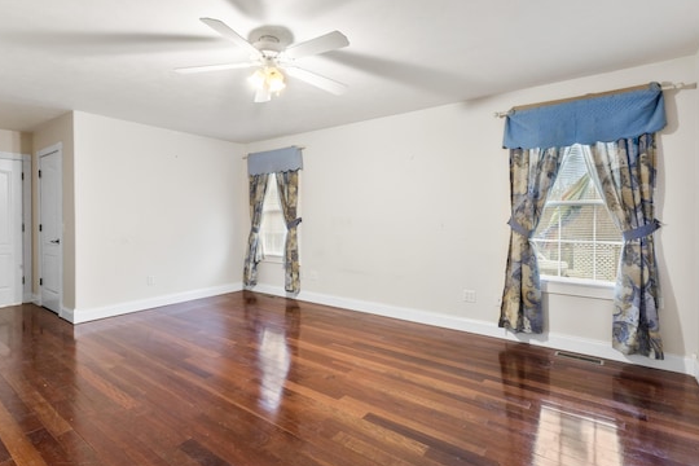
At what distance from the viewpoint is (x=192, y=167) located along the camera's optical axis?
5421 mm

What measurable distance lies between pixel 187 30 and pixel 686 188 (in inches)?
156

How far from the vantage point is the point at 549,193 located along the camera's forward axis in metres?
3.55

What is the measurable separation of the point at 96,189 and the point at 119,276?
1.14 m

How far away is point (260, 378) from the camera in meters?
2.86

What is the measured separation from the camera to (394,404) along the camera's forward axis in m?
2.51

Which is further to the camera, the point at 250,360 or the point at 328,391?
the point at 250,360

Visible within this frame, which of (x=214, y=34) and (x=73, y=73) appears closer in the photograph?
(x=214, y=34)

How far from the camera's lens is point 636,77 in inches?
125

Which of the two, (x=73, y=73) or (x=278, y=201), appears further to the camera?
(x=278, y=201)

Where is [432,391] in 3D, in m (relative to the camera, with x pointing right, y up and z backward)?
(0.59, -1.14, -2.70)

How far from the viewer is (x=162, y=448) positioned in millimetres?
1992

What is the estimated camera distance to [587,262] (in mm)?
3458

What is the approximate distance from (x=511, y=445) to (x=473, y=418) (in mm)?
284

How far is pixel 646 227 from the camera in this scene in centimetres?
312

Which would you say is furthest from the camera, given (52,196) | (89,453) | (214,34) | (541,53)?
(52,196)

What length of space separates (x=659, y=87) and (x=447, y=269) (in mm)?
2425

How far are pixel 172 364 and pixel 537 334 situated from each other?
133 inches

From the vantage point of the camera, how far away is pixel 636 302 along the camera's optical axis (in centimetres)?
309

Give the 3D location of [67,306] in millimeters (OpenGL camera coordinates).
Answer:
(-3469, -897, -4351)

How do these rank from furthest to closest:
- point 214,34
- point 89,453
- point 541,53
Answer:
point 541,53 → point 214,34 → point 89,453

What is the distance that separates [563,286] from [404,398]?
196cm

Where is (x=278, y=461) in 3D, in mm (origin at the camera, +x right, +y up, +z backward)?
(-371, -1184, -1918)
